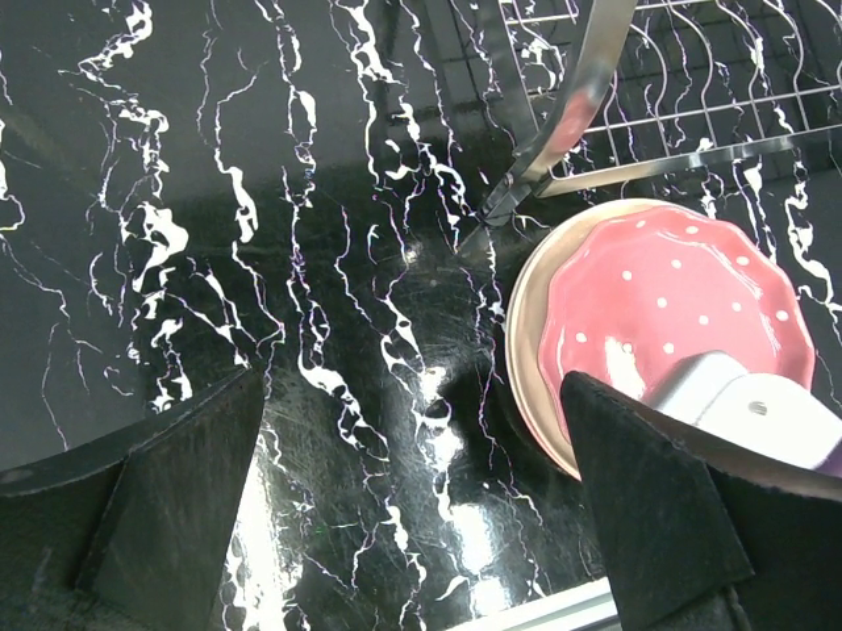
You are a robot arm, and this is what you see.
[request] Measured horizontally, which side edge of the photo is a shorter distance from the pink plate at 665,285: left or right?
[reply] right
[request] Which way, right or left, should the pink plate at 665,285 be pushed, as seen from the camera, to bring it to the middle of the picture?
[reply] left
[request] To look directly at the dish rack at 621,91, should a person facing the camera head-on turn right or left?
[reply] left
